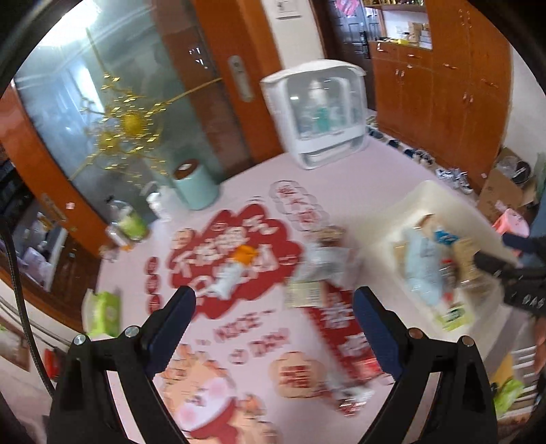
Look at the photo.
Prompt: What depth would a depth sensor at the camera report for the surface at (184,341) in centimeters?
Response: approximately 37.0 centimeters

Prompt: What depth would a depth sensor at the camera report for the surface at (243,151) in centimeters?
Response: approximately 68.4 centimeters

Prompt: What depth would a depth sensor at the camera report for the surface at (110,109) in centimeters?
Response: approximately 39.1 centimeters

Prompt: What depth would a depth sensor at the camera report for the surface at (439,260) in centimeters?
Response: approximately 27.4 centimeters

